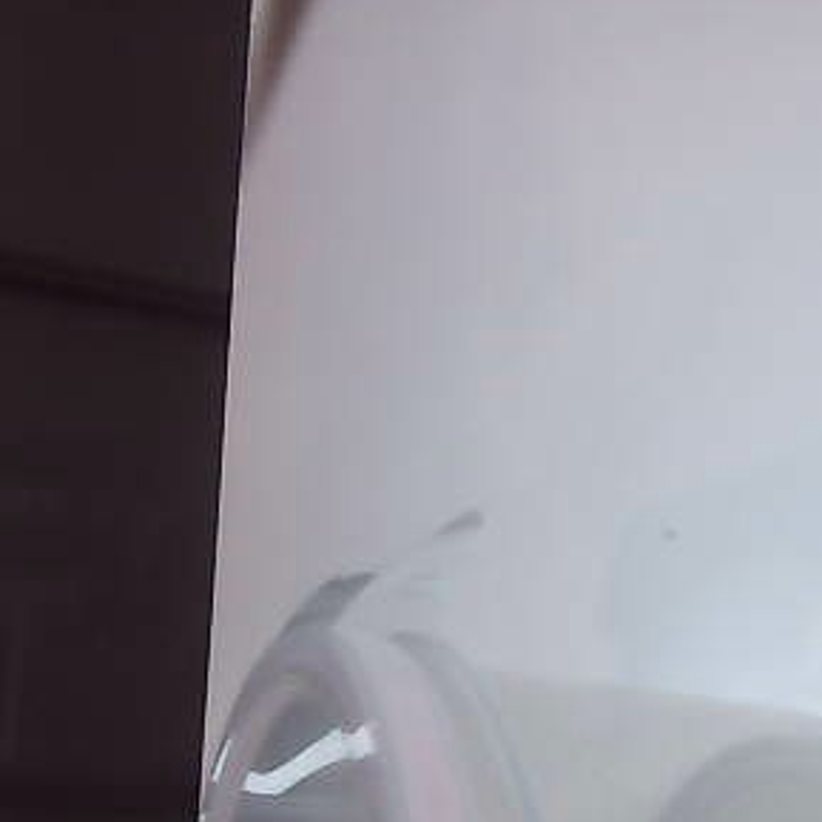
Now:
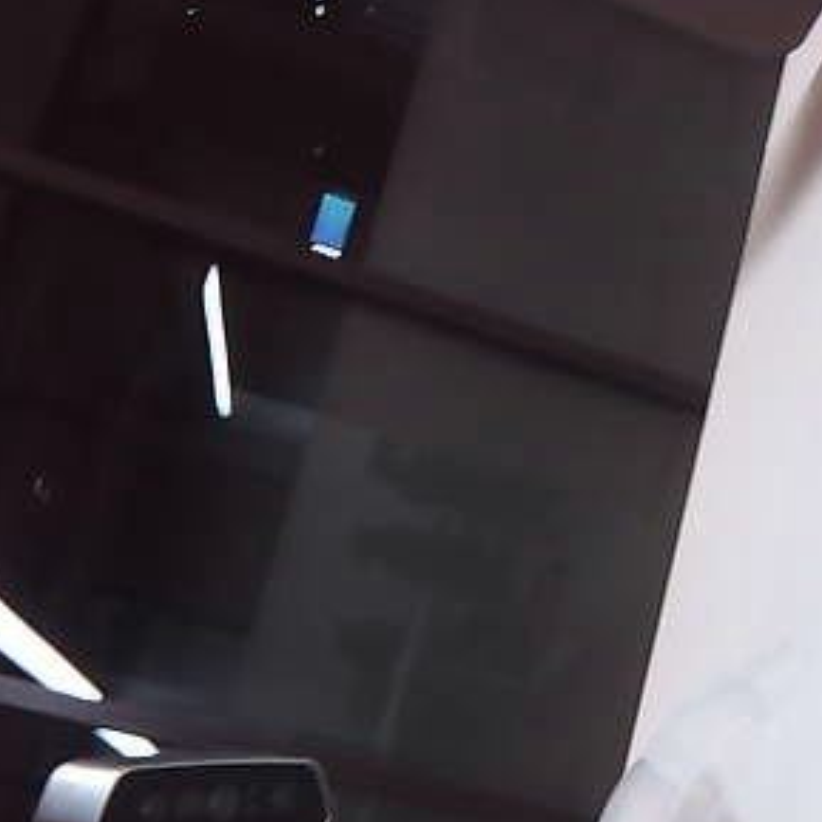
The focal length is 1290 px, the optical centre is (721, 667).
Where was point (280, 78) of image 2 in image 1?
out of view
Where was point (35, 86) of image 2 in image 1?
out of view
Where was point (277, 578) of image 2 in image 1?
out of view
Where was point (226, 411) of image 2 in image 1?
out of view
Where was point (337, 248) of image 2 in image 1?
out of view
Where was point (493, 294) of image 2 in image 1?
[29, 237]
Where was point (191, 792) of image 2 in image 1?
moved
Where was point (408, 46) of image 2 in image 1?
out of view
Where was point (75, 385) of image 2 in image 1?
out of view
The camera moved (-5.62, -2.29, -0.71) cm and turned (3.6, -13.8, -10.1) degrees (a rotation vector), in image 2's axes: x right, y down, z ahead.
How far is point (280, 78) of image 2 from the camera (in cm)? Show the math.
Match in image 1: out of view, so can't triangulate
Depth ≈ 288.5 cm
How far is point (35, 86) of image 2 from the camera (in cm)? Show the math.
Match in image 1: out of view, so can't triangulate
Depth ≈ 275.5 cm
